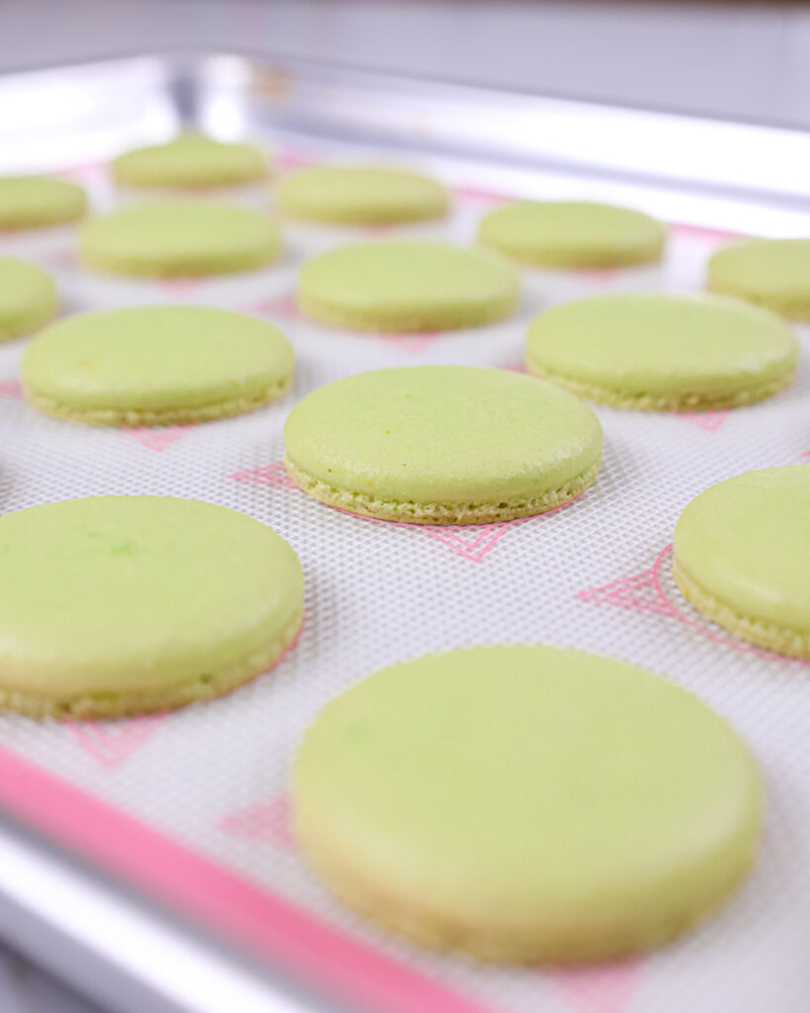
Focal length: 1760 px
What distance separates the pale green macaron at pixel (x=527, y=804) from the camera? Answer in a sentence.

The pale green macaron at pixel (x=527, y=804) lies at roughly 0.168 m from the camera.

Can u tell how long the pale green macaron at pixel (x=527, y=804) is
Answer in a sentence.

Tip to tip, the pale green macaron at pixel (x=527, y=804) measures about 0.045 m.

